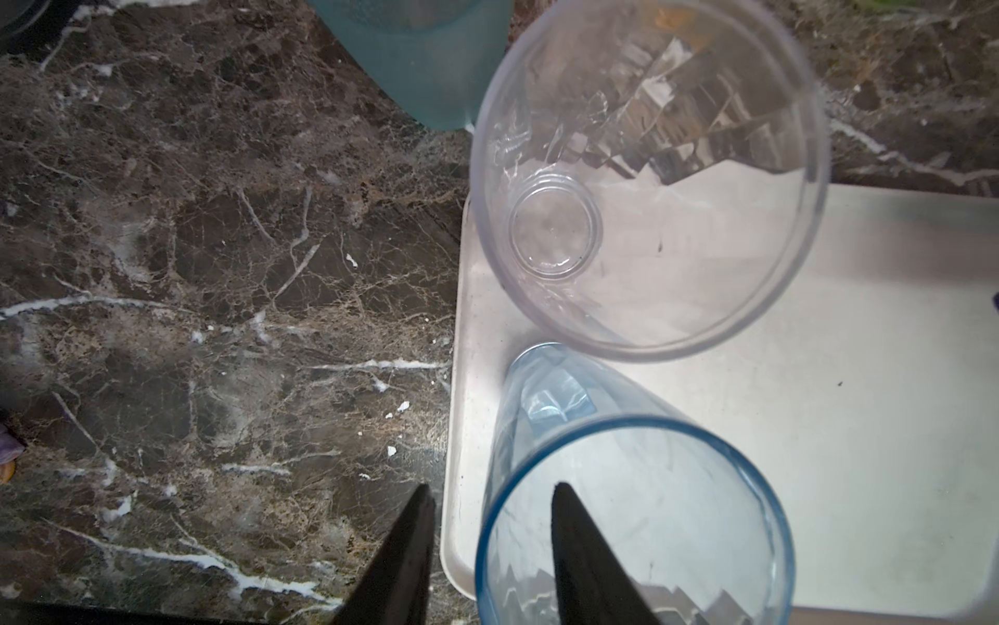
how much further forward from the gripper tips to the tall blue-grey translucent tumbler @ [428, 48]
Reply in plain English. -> To be level with the tall blue-grey translucent tumbler @ [428, 48], the gripper must still advance 0.076 m.
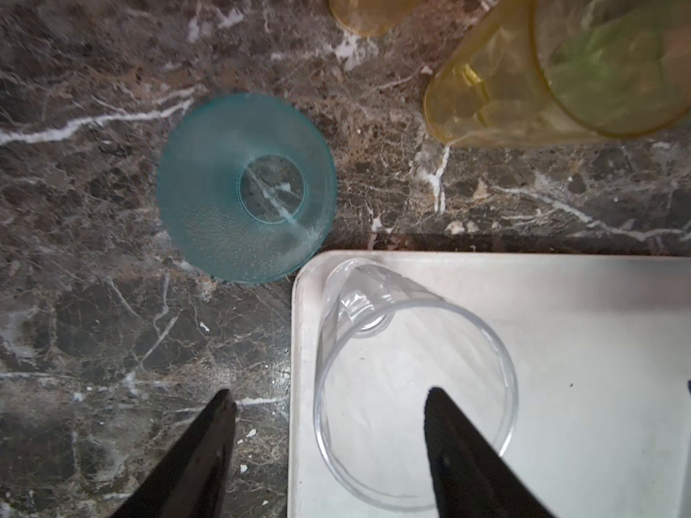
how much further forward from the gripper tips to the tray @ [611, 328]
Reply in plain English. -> To be level with the tray @ [611, 328], the gripper must still advance 0.151 m.
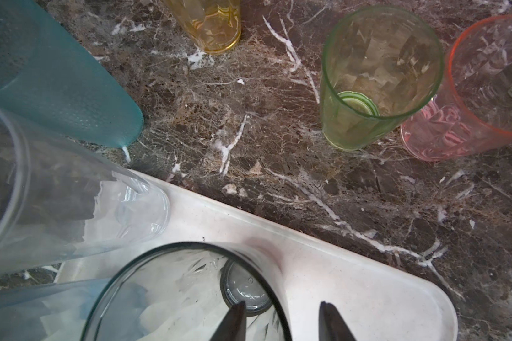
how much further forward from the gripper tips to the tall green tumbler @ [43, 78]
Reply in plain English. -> To be level with the tall green tumbler @ [43, 78], the gripper must still advance 0.105 m.
